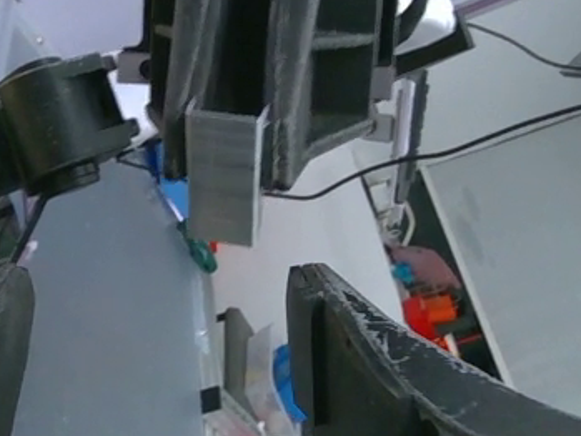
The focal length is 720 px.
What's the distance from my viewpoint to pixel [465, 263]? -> Its depth is about 319.1 centimetres.
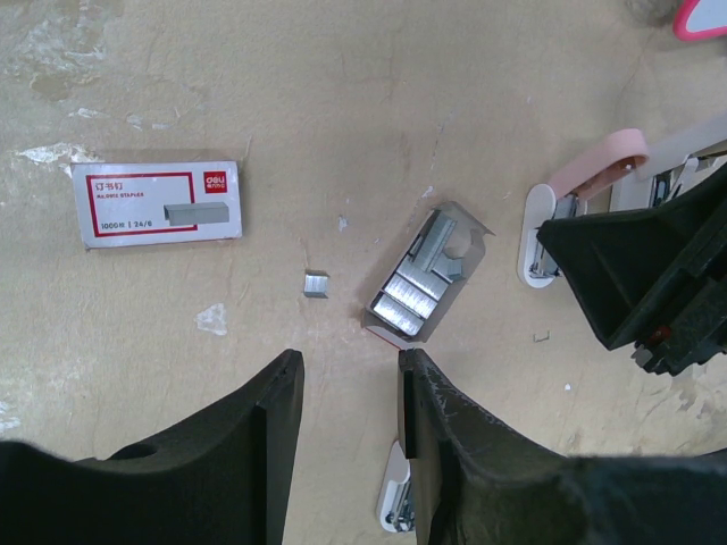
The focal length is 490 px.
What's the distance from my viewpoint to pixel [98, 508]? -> Its depth is about 4.4 centimetres.
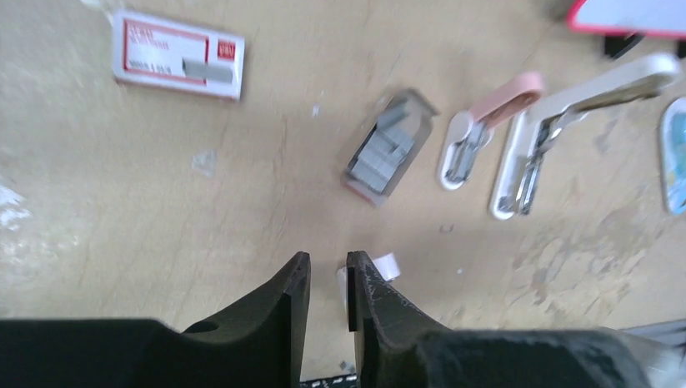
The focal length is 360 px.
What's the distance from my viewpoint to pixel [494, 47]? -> Its depth is about 31.2 centimetres.
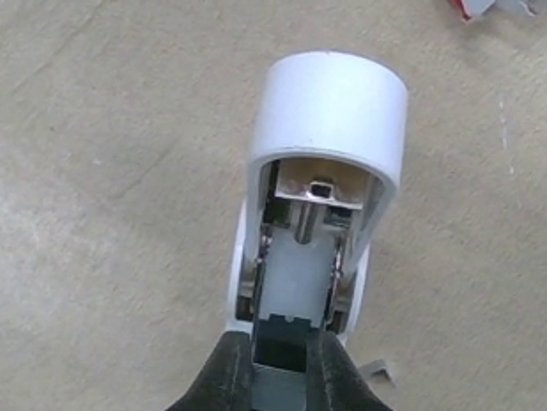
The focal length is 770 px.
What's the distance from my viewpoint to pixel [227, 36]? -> Its depth is about 17.3 centimetres.
